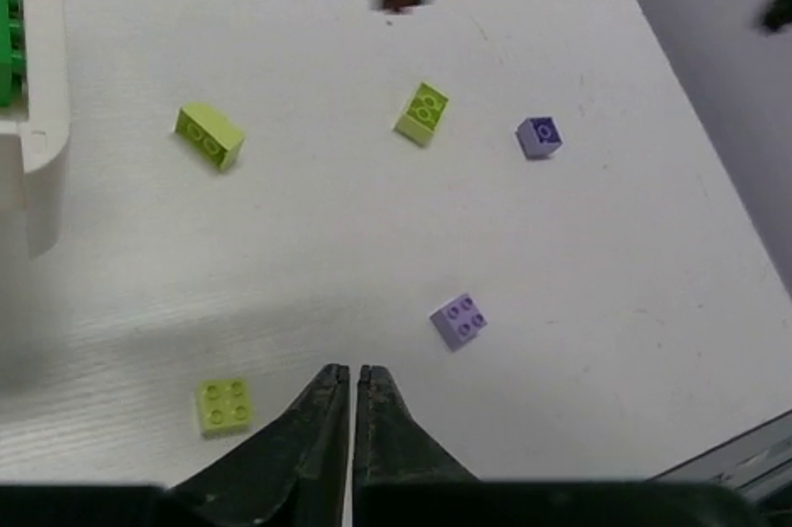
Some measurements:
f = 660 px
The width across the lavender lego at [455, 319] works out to 37 millimetres.
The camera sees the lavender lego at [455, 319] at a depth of 528 millimetres.
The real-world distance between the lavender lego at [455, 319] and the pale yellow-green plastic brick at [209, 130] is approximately 236 millimetres.
